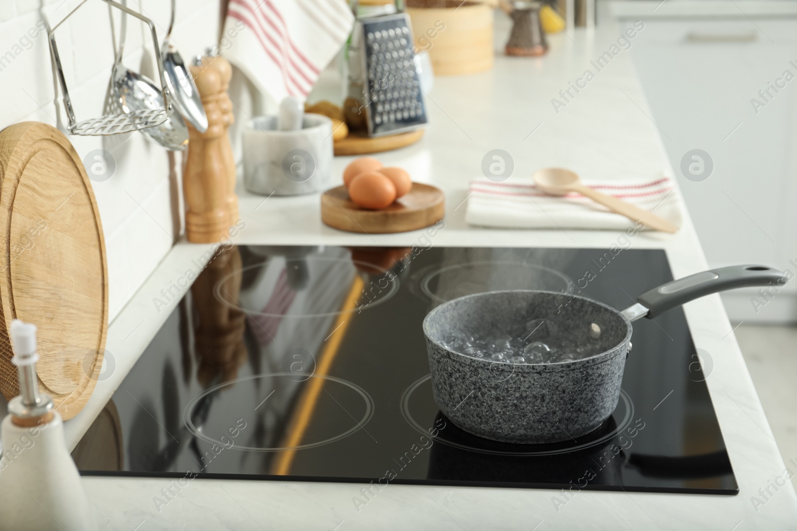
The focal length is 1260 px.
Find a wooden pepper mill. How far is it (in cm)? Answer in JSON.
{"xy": [211, 159], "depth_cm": 165.9}
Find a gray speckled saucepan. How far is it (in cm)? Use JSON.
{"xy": [551, 383], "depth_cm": 114.9}
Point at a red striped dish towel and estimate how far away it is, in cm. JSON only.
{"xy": [568, 207], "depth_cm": 177.3}
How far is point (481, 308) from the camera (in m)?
1.28
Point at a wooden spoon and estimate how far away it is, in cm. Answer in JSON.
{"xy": [616, 204], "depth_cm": 174.5}
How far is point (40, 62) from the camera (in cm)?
126.9
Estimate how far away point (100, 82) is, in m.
1.42
